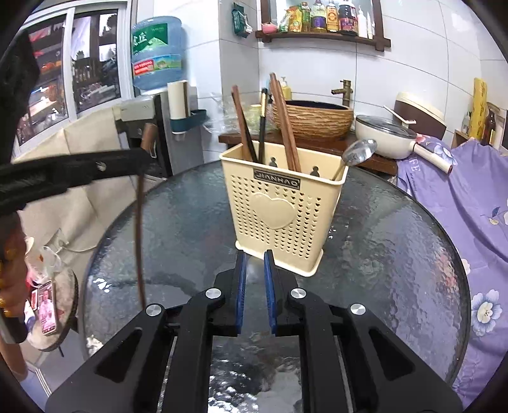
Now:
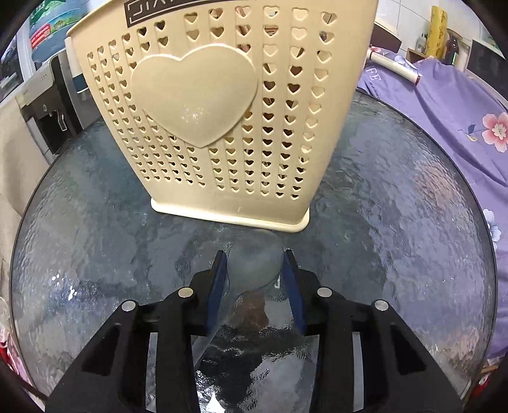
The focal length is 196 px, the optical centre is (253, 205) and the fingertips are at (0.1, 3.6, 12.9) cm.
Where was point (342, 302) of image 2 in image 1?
[317, 304]
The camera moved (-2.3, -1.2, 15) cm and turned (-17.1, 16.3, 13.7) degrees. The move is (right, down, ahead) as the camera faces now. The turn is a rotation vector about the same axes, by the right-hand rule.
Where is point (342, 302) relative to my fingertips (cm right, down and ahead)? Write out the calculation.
Match in image 1: (317, 304)
Lens distortion: large, but it mostly cancels out here
With the camera's turn undone = (317, 304) rotated by (17.1, -16.3, -13.7) degrees = (268, 226)
Parallax in y = 226 − 302 = -76 px
Pixels from centre = 226 − 205 = 21 px
Depth = (focal length × move down − pixels from centre × move ahead) / parallax = (196 × (-1.2) − 21 × 15) / (-76) = (-235.2 − 315) / (-76) = -550.2 / (-76) = 7.2 cm
Right of the camera ≈ 4.0 cm
Down from the camera ≈ 4.3 cm
From the fingertips = (right, down, depth) − fingertips = (4.0, 4.3, 7.2) − (0.1, 3.6, 12.9) = (3.9, 0.7, -5.7) cm
If I closed now, would that point be between the fingertips? no
